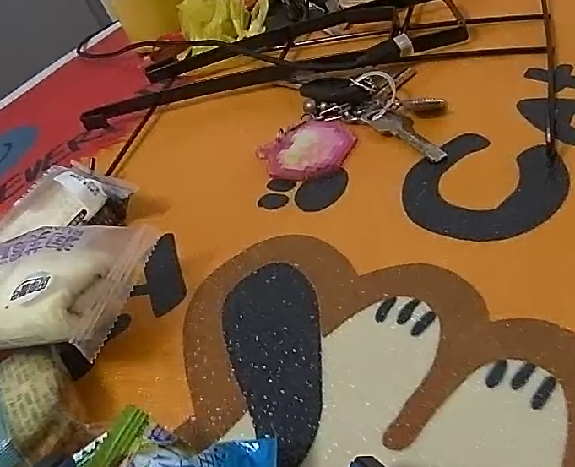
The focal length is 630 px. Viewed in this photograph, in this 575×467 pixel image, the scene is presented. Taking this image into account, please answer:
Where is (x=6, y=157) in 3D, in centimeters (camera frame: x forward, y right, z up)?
(44.1, -20.9, 6.2)

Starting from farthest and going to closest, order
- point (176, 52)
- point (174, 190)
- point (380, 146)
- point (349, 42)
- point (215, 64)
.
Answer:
point (176, 52)
point (215, 64)
point (349, 42)
point (174, 190)
point (380, 146)

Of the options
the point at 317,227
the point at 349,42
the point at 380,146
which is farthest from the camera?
the point at 349,42

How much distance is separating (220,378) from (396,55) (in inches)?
7.81

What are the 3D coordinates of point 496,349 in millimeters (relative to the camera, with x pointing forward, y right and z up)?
(186, 65, -34)

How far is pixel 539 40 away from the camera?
0.31m

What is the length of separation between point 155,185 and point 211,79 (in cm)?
8.1

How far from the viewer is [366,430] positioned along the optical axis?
18.0cm

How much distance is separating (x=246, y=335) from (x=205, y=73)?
235 mm

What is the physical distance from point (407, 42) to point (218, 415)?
0.712 ft

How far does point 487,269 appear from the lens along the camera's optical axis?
0.21 meters

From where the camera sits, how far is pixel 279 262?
0.25 meters

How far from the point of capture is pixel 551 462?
15.3 centimetres

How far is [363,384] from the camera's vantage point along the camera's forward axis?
0.19 meters

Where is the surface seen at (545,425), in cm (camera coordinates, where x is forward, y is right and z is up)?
(16.1, 7.4, -5.1)

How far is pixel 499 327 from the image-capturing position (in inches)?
7.54

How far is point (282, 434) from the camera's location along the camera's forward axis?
18.8cm

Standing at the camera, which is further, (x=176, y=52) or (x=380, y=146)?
(x=176, y=52)

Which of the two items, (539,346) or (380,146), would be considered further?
(380,146)

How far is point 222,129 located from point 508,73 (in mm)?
155

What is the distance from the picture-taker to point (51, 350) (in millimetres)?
226

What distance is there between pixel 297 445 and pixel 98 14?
2.04m
